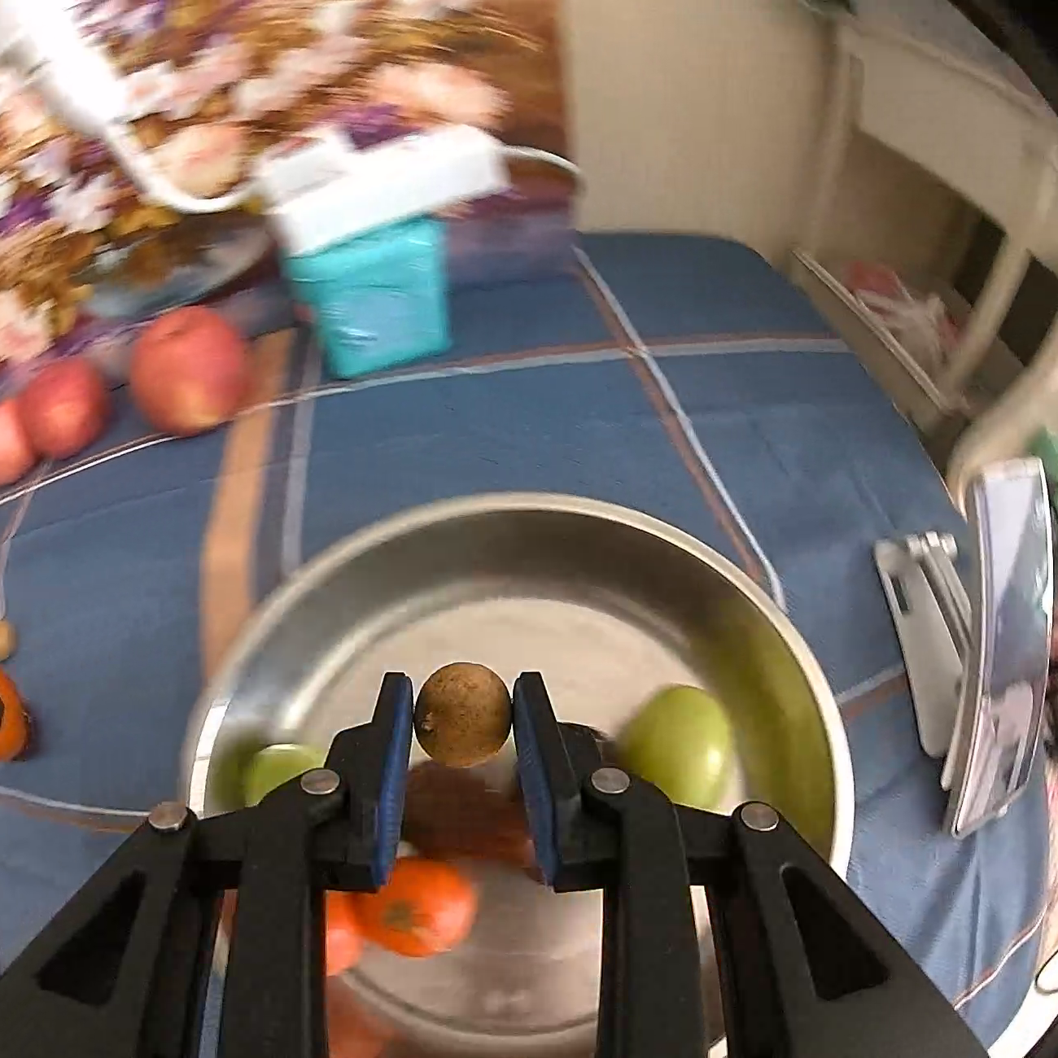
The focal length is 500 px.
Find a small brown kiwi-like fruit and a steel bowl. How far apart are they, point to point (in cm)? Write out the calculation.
Small brown kiwi-like fruit: at (461, 710), depth ≈ 11.6 cm
Steel bowl: at (601, 596), depth ≈ 18.9 cm
Gap across the image ≈ 5.9 cm
Depth gap = 18.9 - 11.6 = 7.3 cm
Distance = √(gap across the image² + depth gap²) = √(5.9² + 7.3²) = 9.4 cm
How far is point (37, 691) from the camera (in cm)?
19.8
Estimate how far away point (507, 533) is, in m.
0.19
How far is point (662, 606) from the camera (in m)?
0.18
